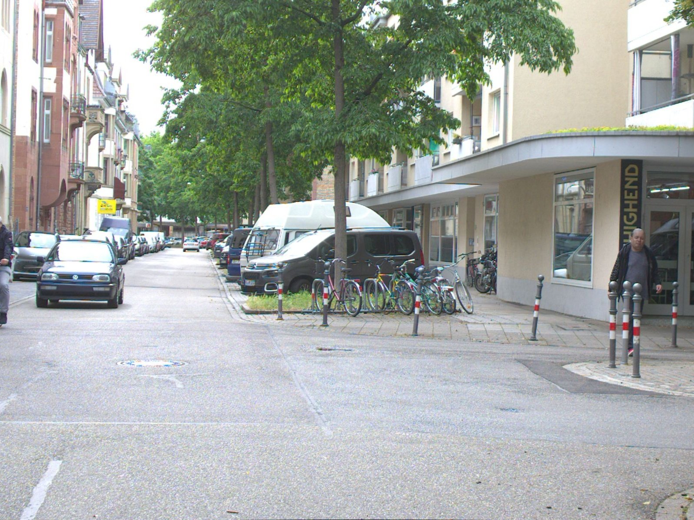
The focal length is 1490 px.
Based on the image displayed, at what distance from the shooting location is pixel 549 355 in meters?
19.6

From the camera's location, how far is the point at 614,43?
4231 centimetres

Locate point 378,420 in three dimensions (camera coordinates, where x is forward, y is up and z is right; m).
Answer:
(11.97, -1.28, 0.25)

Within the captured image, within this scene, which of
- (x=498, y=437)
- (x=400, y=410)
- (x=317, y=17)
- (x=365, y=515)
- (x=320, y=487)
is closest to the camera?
(x=365, y=515)

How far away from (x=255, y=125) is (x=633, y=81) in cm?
1666

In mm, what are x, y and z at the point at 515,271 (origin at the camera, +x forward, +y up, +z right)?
(37043, -292, 4211)

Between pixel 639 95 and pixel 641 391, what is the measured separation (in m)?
28.5

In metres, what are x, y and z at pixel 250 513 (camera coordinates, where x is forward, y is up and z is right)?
(7.81, -1.33, -0.51)

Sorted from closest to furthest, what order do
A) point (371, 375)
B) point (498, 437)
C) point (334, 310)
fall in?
point (498, 437) < point (371, 375) < point (334, 310)

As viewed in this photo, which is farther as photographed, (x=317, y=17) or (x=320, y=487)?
(x=317, y=17)

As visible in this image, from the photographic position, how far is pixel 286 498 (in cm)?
826

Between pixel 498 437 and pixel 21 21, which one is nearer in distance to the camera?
pixel 498 437

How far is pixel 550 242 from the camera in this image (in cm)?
3319

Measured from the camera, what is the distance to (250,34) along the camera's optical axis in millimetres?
29527

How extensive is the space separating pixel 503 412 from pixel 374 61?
21522 millimetres

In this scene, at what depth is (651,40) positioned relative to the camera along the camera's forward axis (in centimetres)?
3669

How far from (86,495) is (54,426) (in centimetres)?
298

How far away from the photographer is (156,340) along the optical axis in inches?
773

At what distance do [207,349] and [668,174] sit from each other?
15.0 metres

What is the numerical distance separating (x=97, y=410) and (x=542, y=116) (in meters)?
31.4

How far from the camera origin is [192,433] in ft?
35.2

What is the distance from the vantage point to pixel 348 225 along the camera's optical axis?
31.9 metres
